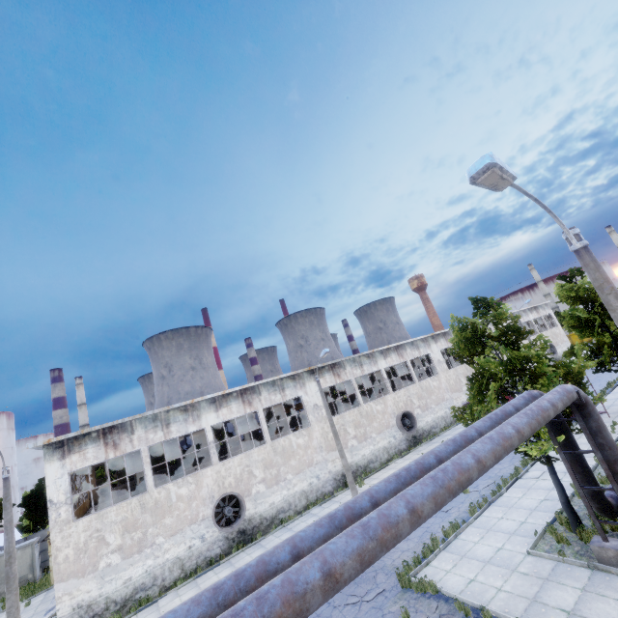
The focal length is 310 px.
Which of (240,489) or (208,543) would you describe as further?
(240,489)

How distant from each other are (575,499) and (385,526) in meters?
13.9

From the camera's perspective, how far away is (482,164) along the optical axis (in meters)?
5.06

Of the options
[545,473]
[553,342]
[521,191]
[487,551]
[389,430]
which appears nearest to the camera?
[521,191]

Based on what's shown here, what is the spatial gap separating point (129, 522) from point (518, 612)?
763 inches

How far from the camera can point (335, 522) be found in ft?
19.0

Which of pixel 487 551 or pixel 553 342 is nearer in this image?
pixel 487 551

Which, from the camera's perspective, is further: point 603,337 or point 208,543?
point 603,337

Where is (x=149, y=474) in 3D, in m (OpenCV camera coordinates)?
(-10.09, 10.46, 19.52)

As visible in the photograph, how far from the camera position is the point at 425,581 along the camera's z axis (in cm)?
1101

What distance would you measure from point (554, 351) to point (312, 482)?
48240mm

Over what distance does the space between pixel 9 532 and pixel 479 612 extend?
59.4ft

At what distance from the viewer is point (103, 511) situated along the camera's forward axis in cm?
1786

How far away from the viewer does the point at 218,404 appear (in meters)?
23.1

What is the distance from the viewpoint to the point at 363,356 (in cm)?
3150

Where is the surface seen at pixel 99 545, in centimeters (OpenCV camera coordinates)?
(-1166, 1317, 1723)

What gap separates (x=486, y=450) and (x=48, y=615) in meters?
29.4

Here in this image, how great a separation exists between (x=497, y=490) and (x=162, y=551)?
63.3 feet

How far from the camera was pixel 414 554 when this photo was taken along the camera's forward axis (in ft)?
43.7

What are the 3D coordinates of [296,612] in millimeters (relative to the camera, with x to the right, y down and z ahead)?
(-158, 3966, 4035)

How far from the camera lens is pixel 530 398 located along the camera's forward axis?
10320 millimetres

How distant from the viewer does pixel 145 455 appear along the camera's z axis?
1981 cm

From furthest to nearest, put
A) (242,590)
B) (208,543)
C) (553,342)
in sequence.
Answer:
(553,342), (208,543), (242,590)
